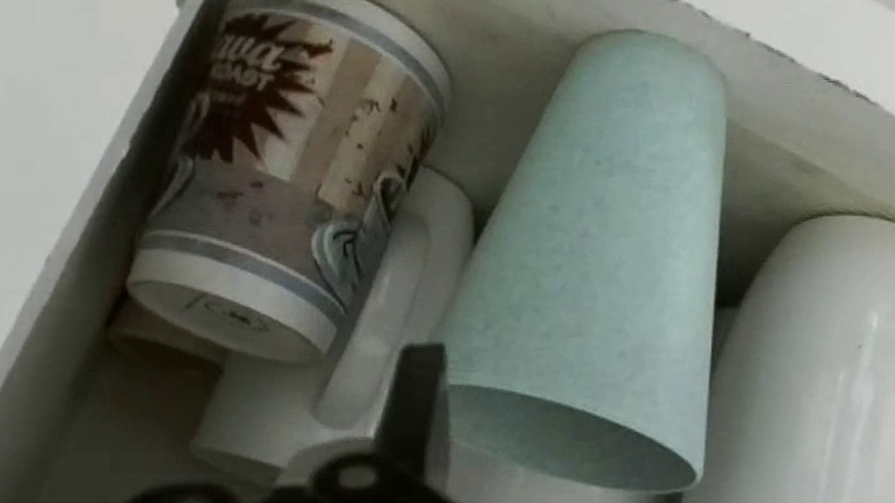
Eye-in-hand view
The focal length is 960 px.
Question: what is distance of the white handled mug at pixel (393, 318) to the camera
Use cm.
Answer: The depth is 35.4cm.

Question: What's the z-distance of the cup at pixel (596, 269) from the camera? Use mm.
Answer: I'd say 257mm.

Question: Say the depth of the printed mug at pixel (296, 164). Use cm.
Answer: Somewhere near 30.8cm.

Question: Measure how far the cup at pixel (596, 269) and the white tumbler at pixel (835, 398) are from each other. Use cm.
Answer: approx 12.5cm

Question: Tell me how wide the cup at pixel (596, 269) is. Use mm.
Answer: Close to 71mm.

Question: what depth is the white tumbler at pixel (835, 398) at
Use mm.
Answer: Roughly 332mm.

